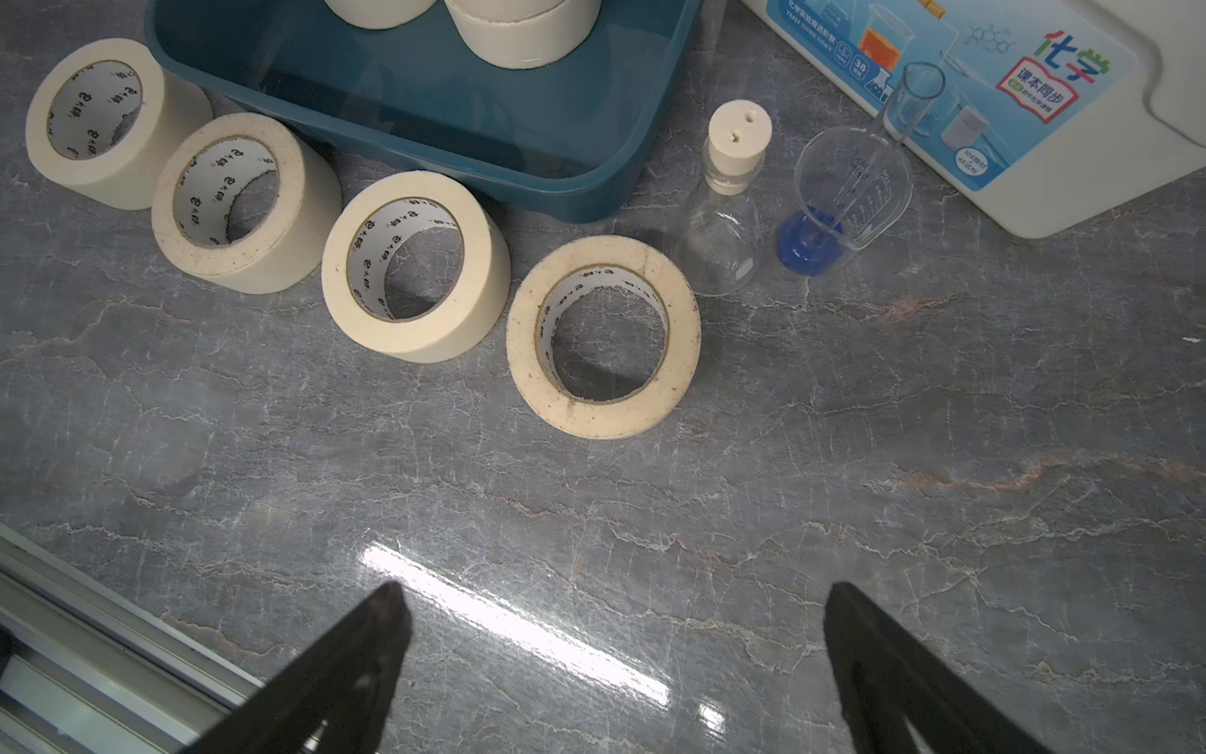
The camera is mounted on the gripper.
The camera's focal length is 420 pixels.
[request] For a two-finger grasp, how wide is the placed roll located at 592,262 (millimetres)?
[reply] 116 mm.
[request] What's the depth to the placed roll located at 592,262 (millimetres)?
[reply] 263 mm.
